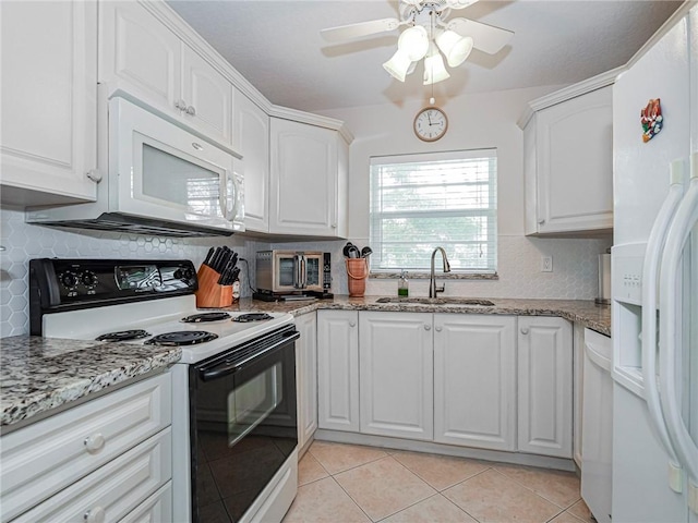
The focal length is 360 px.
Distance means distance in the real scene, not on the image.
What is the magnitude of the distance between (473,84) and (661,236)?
2045mm

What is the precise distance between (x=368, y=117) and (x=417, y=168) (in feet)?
1.90

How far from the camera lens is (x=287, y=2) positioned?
171 cm

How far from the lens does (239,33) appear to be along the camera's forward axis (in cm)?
193

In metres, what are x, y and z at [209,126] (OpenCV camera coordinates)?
(-0.68, -0.66, 1.75)

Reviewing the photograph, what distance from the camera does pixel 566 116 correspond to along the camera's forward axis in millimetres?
2057

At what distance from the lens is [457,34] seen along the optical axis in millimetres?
1460

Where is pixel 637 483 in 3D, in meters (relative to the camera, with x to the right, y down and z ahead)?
(0.85, 0.66, 1.06)

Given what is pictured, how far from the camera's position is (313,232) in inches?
98.7

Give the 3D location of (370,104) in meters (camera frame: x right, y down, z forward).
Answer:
(0.17, -1.24, 2.83)

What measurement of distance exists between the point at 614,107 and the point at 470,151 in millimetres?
1508

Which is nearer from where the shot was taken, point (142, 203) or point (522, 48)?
point (142, 203)

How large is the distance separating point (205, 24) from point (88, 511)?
82.2 inches

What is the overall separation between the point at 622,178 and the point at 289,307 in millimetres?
1585

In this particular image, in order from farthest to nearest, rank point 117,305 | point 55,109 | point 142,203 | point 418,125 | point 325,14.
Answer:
1. point 418,125
2. point 325,14
3. point 117,305
4. point 142,203
5. point 55,109

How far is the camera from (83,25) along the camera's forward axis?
1.12 meters

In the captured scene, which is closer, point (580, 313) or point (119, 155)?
point (119, 155)

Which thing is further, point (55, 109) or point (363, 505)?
point (363, 505)

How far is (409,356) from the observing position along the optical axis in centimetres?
214

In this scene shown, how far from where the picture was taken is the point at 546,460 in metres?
2.00

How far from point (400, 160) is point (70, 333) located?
2333 millimetres

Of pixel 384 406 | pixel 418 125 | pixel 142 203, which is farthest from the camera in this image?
pixel 418 125

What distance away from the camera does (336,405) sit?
7.37 feet
